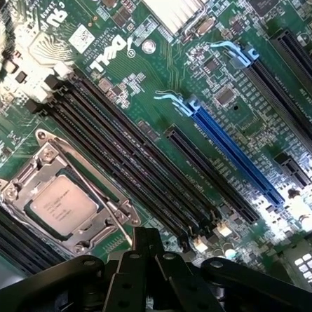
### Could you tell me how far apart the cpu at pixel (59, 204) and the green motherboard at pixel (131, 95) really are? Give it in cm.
9.5 cm

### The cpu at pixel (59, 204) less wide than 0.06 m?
yep

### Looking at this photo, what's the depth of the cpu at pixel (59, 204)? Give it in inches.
8.1 in

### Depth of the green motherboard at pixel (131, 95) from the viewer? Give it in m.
0.178 m

